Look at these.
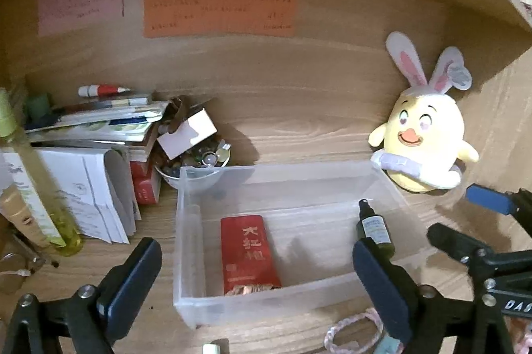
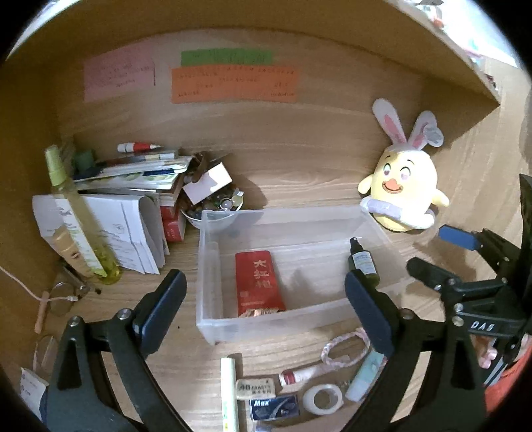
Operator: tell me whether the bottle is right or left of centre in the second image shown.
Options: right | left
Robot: right
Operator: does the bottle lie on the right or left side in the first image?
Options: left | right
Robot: right
